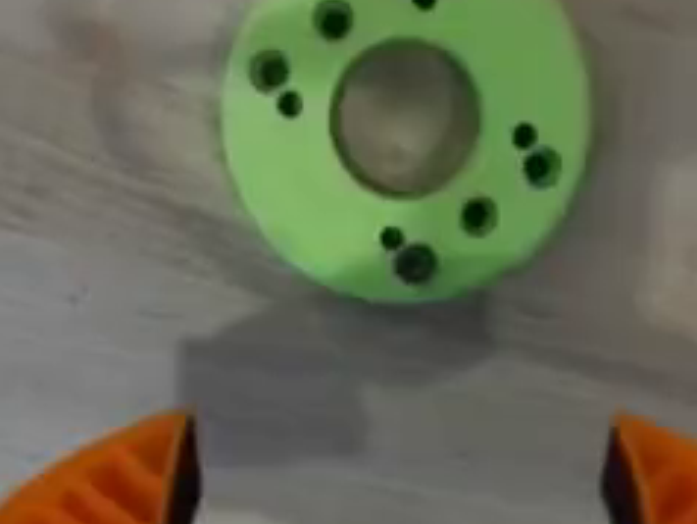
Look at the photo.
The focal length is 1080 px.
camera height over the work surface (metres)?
about 0.283 meters
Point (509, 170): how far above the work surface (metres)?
about 0.019 meters
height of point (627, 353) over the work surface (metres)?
about 0.000 meters
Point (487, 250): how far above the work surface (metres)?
about 0.018 meters
